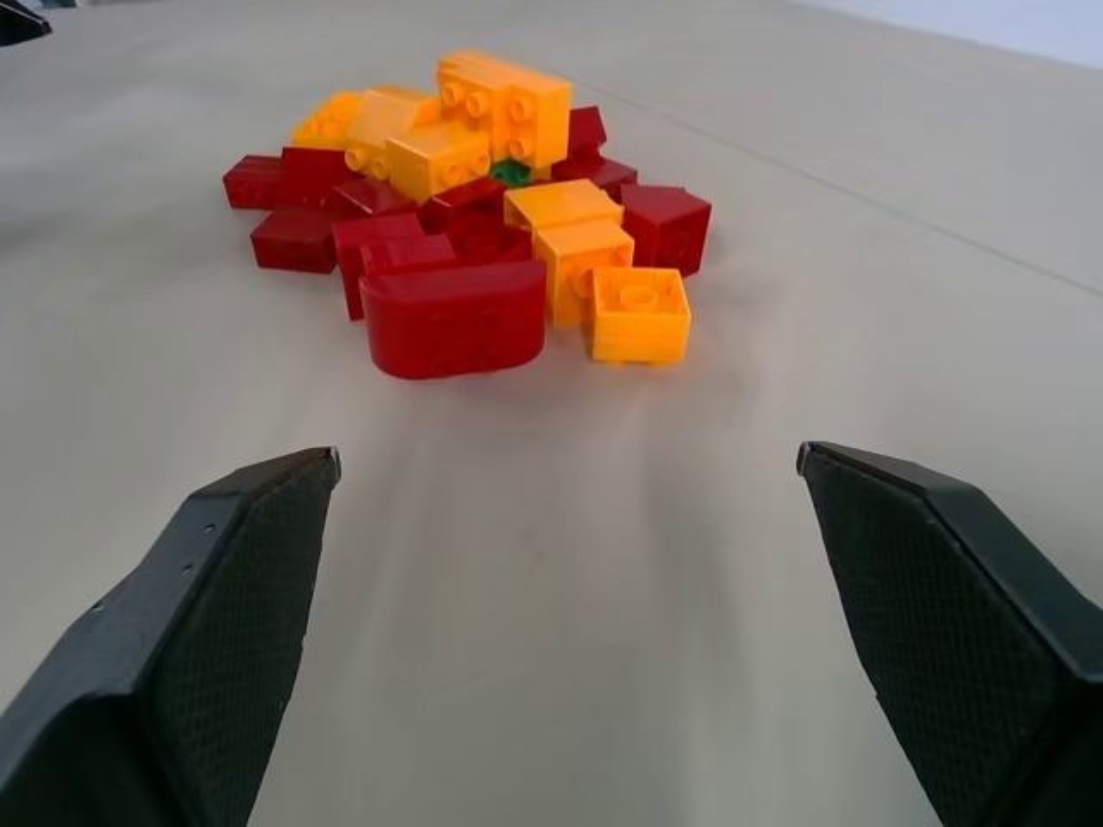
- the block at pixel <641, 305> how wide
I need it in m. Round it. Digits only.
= 0.03
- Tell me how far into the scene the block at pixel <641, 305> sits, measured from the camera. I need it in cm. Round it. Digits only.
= 22
